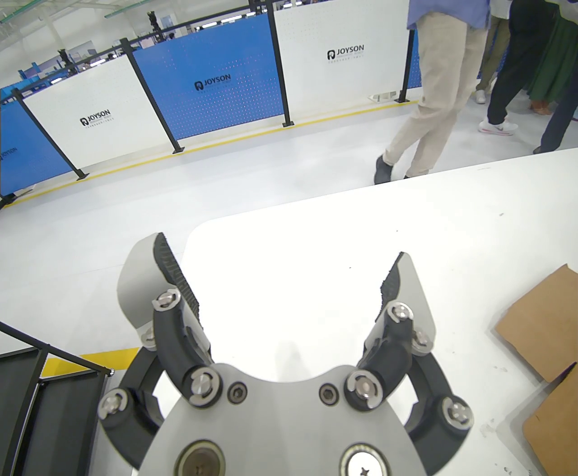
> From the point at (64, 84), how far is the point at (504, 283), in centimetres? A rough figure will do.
About 343 centimetres
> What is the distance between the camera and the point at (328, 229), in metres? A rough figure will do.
About 0.39 metres
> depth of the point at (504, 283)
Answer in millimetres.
About 264 millimetres
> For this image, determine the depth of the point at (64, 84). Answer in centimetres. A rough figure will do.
About 194 centimetres
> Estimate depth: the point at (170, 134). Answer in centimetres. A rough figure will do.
About 241 centimetres
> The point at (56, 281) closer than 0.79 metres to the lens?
No
